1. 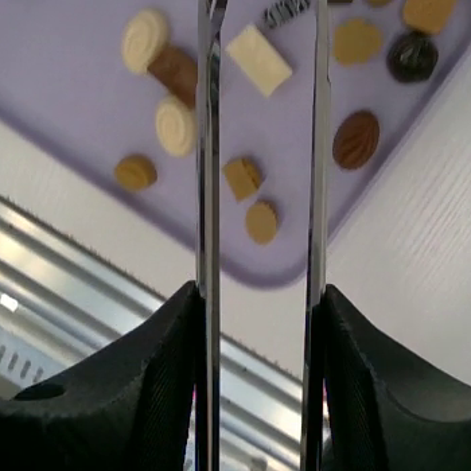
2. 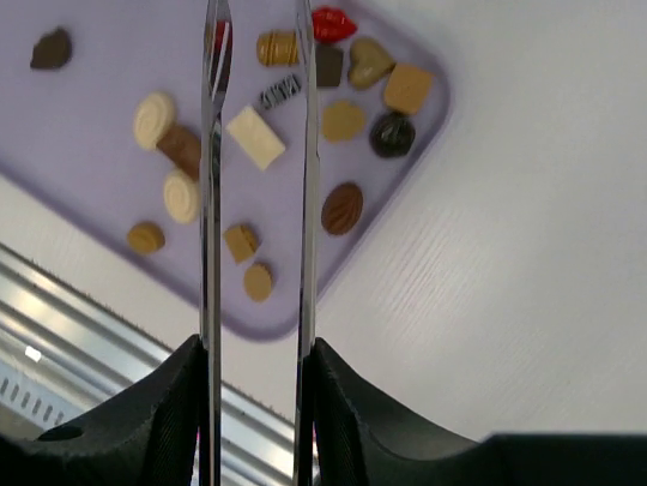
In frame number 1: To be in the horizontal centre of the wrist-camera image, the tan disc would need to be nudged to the right.
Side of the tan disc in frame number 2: left.
